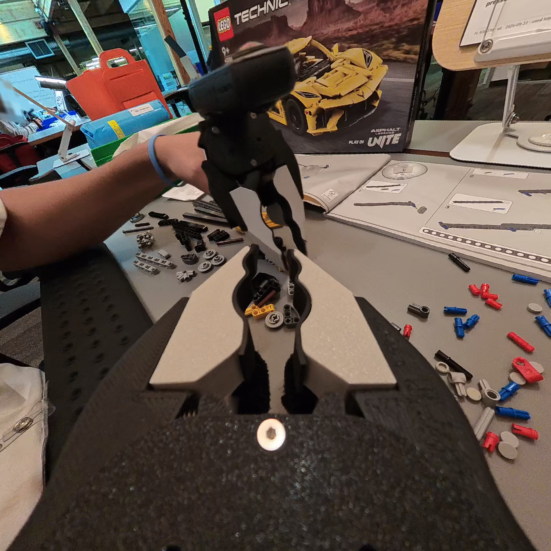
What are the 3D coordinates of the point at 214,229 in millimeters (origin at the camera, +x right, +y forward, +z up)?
(-100, 382, 77)

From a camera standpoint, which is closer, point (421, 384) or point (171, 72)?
point (421, 384)

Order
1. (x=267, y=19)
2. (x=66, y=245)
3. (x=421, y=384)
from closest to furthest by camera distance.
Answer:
(x=421, y=384) → (x=66, y=245) → (x=267, y=19)

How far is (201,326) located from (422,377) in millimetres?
70

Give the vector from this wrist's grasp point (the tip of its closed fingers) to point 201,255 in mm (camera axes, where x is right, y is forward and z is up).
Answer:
(-107, 184, 14)

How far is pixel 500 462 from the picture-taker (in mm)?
130

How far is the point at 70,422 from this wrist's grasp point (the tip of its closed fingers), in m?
0.204

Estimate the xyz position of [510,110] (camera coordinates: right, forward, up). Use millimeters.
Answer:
(369, 364, 260)

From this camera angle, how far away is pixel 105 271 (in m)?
0.320

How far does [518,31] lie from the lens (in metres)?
0.258

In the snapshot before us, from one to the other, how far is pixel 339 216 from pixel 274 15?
380 mm

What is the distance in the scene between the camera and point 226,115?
208mm

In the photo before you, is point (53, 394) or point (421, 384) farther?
point (53, 394)

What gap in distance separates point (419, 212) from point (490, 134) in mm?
272

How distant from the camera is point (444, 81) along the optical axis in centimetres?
151.4

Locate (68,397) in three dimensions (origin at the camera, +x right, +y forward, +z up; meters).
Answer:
(-0.173, 0.193, -0.102)

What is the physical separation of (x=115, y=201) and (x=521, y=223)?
1.556 feet

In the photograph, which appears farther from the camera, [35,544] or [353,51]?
[353,51]

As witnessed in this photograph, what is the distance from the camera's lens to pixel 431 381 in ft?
0.209

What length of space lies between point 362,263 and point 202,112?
0.216 meters

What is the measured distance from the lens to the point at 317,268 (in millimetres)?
113

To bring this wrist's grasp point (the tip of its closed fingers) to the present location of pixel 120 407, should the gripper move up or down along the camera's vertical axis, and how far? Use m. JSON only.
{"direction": "down", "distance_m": 0.048}

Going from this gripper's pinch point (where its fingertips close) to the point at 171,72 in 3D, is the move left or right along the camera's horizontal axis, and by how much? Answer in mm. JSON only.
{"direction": "left", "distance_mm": 2235}

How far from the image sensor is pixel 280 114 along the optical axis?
1.637 ft

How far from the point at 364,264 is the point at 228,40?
0.536m

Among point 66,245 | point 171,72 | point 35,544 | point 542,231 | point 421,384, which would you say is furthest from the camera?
point 171,72

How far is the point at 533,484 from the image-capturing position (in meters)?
0.122
